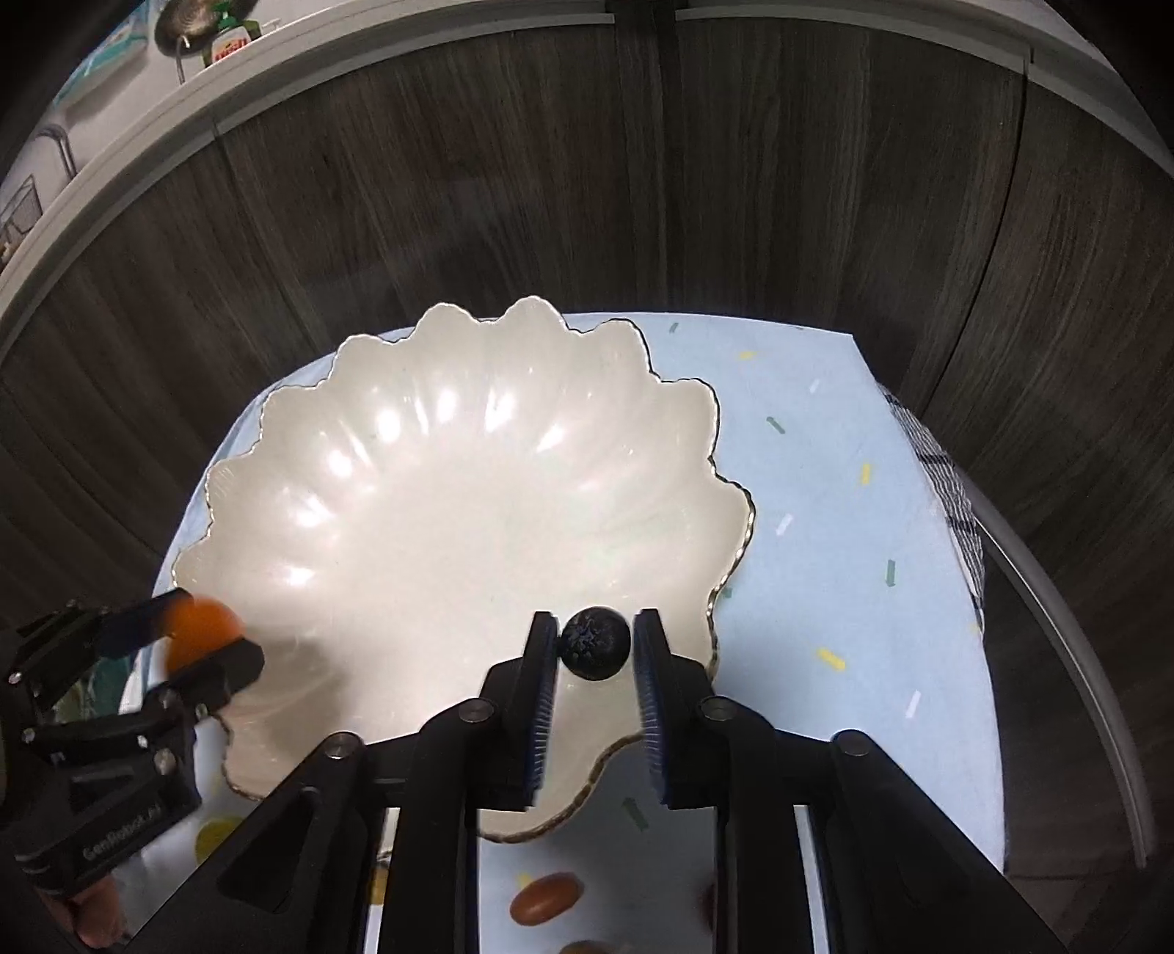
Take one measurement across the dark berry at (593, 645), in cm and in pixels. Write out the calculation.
Real size ≈ 2.0 cm
Endpoints: (579, 676), (612, 609)
Size in the image = √((612 - 579)² + (676 - 609)²) = 75 px
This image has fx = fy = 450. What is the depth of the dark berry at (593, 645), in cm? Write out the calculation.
Depth = focal length × real size / size in the image = 450 × 2.0 / 75 = 12.0 cm
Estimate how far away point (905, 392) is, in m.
0.305
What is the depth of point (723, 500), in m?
0.167
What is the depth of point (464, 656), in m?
0.197
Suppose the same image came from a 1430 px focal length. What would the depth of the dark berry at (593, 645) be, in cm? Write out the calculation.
Depth = focal length × real size / size in the image = 1430 × 2.0 / 75 = 38.1 cm
